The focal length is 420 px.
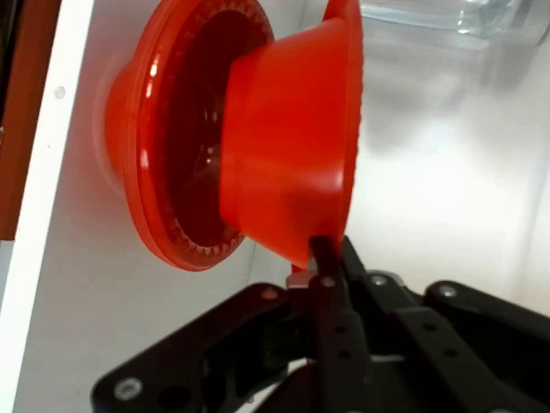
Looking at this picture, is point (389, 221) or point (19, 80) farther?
point (19, 80)

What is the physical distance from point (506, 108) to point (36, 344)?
42.4 cm

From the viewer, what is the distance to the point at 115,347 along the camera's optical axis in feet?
0.857

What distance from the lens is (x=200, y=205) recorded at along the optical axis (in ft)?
0.757

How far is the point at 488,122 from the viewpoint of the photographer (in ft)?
1.347

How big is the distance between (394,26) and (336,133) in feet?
1.104

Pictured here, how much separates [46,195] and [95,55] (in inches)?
2.80

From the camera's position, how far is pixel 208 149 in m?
0.236

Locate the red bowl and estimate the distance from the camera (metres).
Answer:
[288, 143], 0.165 metres

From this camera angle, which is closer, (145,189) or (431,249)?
(145,189)

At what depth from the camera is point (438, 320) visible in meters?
0.101

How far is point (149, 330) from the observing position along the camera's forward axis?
29.4 cm

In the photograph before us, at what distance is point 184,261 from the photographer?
20.8 centimetres

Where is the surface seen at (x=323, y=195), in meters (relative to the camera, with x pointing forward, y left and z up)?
(0.158, -0.018, 0.004)

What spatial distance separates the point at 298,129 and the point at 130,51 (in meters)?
0.117

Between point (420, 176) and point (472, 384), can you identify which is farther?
point (420, 176)

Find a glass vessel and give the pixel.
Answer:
(455, 20)

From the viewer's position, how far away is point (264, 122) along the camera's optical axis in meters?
0.172

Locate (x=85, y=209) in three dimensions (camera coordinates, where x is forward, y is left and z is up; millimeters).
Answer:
(212, 98, -1)
